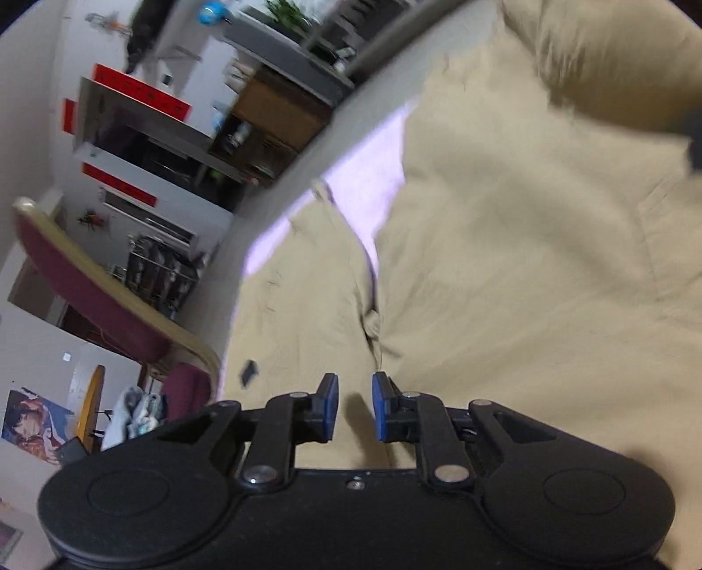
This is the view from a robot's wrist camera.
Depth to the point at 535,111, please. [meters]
0.18 m
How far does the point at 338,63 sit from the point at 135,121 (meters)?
2.65 m
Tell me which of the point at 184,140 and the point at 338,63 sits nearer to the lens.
the point at 338,63
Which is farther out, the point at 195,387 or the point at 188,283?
the point at 188,283
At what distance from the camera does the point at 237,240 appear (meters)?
2.67 m
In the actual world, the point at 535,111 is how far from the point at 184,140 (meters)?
3.91 m
